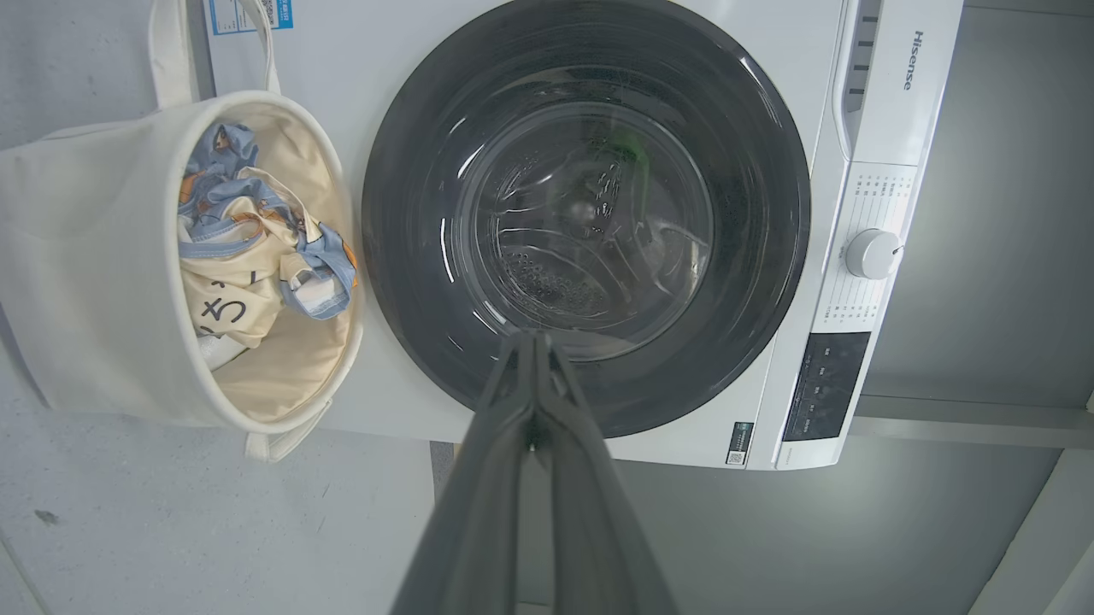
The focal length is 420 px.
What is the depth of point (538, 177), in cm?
50.7
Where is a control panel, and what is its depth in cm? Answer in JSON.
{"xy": [824, 385], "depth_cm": 50.0}
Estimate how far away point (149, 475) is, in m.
0.462
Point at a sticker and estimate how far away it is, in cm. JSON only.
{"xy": [741, 432], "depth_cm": 53.4}
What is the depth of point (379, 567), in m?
1.054
